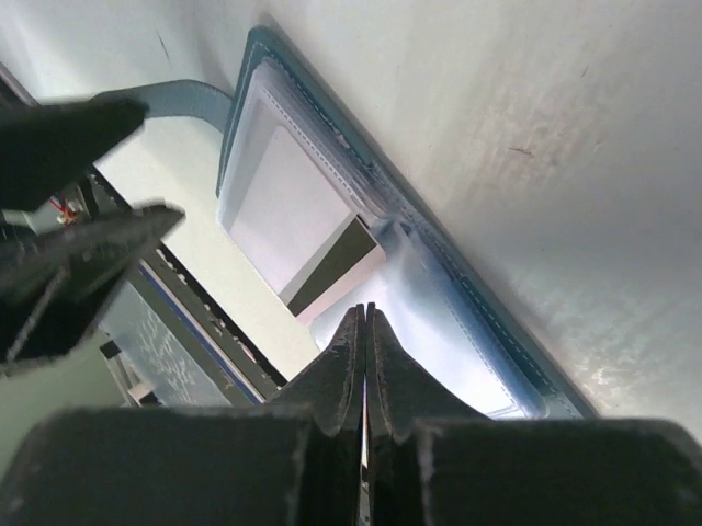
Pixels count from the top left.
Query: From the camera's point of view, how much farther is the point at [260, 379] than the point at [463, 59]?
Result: 23.0 cm
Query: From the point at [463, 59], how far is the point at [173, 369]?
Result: 51.9 cm
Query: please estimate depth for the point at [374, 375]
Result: 9.2 cm
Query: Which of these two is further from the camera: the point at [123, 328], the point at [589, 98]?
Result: the point at [123, 328]
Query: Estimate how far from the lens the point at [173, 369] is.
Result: 54.3 cm
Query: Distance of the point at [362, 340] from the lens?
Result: 11.4 cm
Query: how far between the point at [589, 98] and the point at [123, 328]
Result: 69.6 cm
